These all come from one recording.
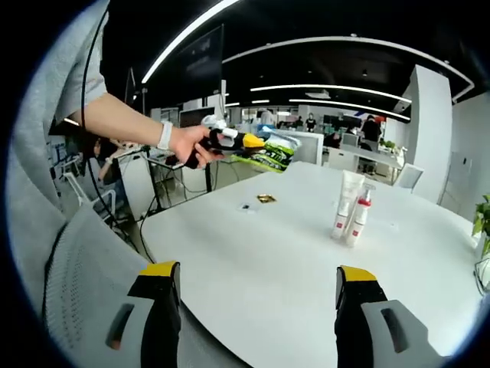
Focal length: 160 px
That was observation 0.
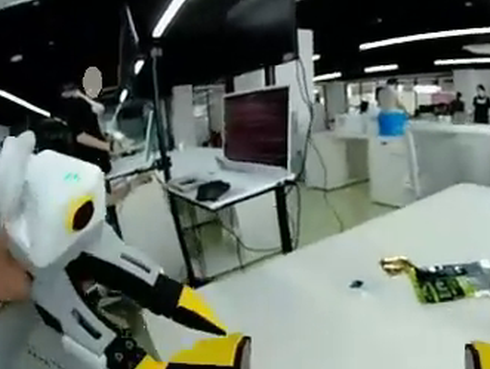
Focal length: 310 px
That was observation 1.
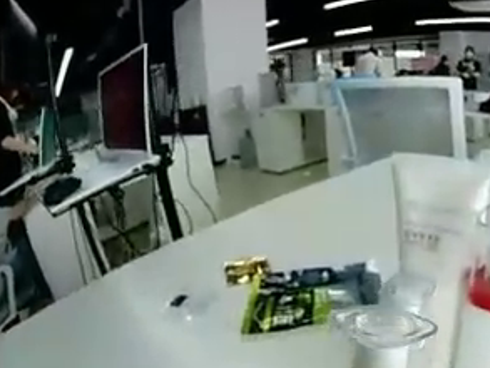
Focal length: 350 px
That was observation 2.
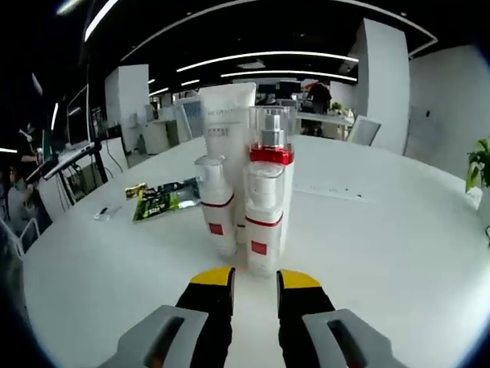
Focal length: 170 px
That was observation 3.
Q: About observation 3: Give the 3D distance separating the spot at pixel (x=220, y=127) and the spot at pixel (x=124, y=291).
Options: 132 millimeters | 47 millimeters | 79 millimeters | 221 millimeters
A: 221 millimeters
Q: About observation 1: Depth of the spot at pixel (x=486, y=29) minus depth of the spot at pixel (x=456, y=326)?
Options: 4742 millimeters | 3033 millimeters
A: 3033 millimeters
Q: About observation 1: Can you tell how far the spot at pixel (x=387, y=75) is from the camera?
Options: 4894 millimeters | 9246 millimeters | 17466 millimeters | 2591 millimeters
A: 4894 millimeters
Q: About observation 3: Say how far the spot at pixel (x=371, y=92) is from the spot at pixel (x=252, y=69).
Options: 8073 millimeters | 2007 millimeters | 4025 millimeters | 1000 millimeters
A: 4025 millimeters
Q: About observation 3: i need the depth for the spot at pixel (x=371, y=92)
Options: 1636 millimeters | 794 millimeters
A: 1636 millimeters
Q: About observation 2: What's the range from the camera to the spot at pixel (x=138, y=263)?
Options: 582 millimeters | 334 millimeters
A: 582 millimeters
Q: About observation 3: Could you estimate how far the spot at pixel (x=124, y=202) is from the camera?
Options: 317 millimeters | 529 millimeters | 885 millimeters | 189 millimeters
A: 317 millimeters
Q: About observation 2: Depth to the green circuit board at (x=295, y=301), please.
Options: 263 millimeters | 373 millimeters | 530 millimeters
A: 373 millimeters
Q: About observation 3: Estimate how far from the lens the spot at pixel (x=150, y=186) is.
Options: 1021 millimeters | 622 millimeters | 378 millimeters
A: 378 millimeters
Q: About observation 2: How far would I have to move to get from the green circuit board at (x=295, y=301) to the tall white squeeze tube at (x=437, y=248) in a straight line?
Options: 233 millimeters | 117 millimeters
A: 233 millimeters
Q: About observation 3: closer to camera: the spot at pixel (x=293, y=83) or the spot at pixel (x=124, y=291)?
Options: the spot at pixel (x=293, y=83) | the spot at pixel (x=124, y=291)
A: the spot at pixel (x=124, y=291)
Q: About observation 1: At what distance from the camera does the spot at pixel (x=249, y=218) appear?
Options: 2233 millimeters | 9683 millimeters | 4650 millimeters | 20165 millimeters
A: 2233 millimeters
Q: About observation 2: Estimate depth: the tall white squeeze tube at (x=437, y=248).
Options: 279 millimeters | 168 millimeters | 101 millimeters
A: 168 millimeters
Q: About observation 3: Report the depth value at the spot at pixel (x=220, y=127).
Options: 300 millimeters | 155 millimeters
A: 155 millimeters
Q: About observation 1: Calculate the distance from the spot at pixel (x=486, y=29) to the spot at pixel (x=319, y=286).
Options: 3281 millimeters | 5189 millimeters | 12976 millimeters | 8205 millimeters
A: 5189 millimeters
